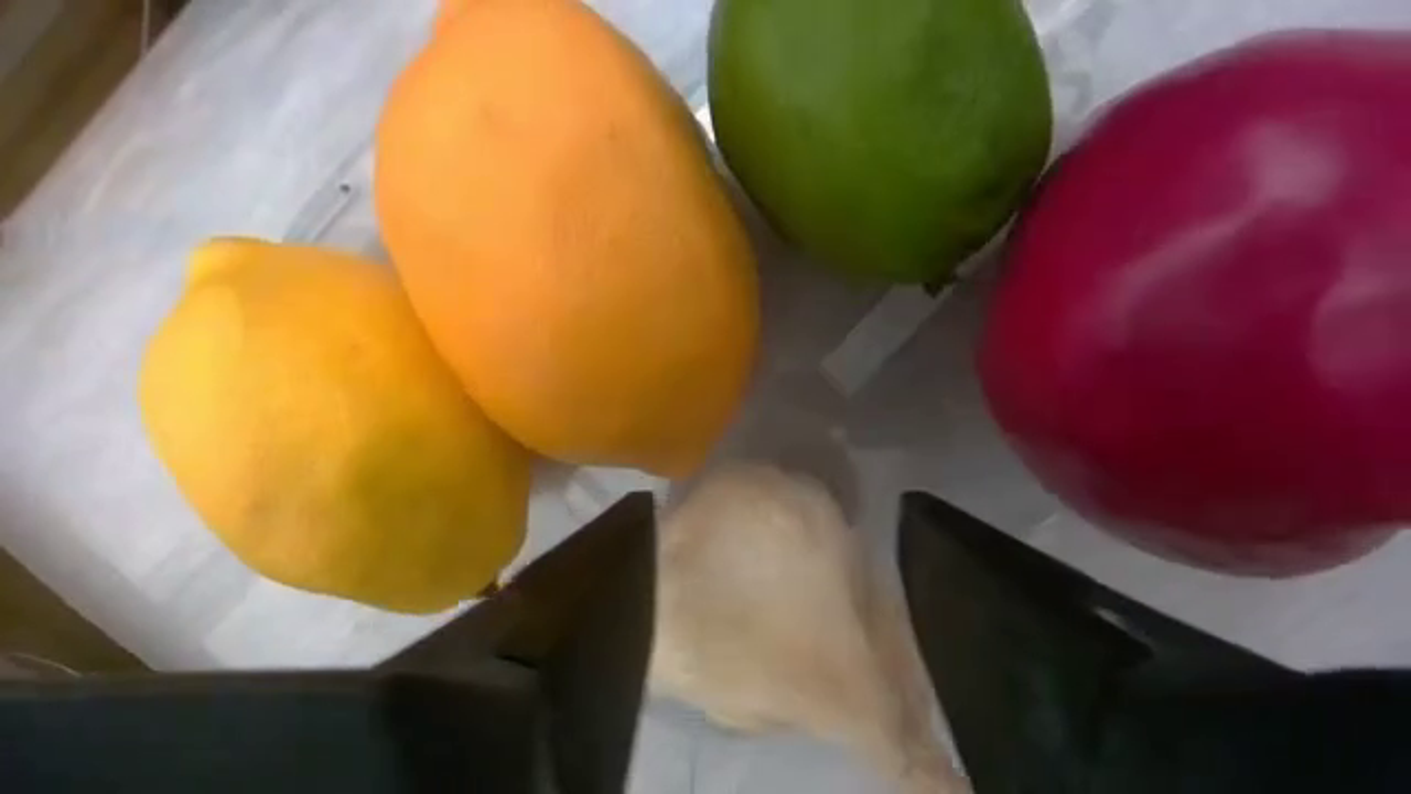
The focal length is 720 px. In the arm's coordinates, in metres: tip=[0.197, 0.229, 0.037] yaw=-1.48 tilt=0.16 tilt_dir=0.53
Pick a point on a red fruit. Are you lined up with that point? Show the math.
Red fruit: pixel (1200, 298)
Going straight down, the gripper lands at: (775, 459)
Error right in the picture ≈ 0.046 m
Error up in the picture ≈ 0.036 m
Picture right, in the arm's axes = (cos(yaw), sin(yaw)) = (cos(-1.48), sin(-1.48)) = (0.091, -0.996)
Picture up, in the arm's axes = (-sin(yaw), cos(yaw)) = (0.996, 0.091)
Move = error right × picture right + error up × picture up = 0.046 × (0.091, -0.996) + 0.036 × (0.996, 0.091) = (0.040, -0.043) m
Target = tip + move = (0.197, 0.229) + (0.040, -0.043) = (0.237, 0.186) m
Distance to move = √(0.040² + (-0.043)²) = 0.059 m
Lined up (within 0.02 m)? 0.059 ≥ 0.02, so no
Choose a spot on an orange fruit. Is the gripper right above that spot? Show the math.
Orange fruit: pixel (569, 232)
Going straight down, the gripper lands at: (775, 459)
Error right in the picture ≈ -0.026 m
Error up in the picture ≈ 0.044 m
Picture right, in the arm's axes = (cos(yaw), sin(yaw)) = (cos(-1.48), sin(-1.48)) = (0.091, -0.996)
Picture up, in the arm's axes = (-sin(yaw), cos(yaw)) = (0.996, 0.091)
Move = error right × picture right + error up × picture up = -0.026 × (0.091, -0.996) + 0.044 × (0.996, 0.091) = (0.041, 0.030) m
Target = tip + move = (0.197, 0.229) + (0.041, 0.030) = (0.238, 0.259) m
Distance to move = √(0.041² + 0.030²) = 0.051 m
Lined up (within 0.02 m)? 0.051 ≥ 0.02, so no
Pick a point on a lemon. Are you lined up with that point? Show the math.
Lemon: pixel (331, 431)
Going straight down, the gripper lands at: (775, 459)
Error right in the picture ≈ -0.063 m
Error up in the picture ≈ 0.017 m
Picture right, in the arm's axes = (cos(yaw), sin(yaw)) = (cos(-1.48), sin(-1.48)) = (0.091, -0.996)
Picture up, in the arm's axes = (-sin(yaw), cos(yaw)) = (0.996, 0.091)
Move = error right × picture right + error up × picture up = -0.063 × (0.091, -0.996) + 0.017 × (0.996, 0.091) = (0.011, 0.064) m
Target = tip + move = (0.197, 0.229) + (0.011, 0.064) = (0.208, 0.293) m
Distance to move = √(0.011² + 0.064²) = 0.065 m
Lined up (within 0.02 m)? 0.065 ≥ 0.02, so no
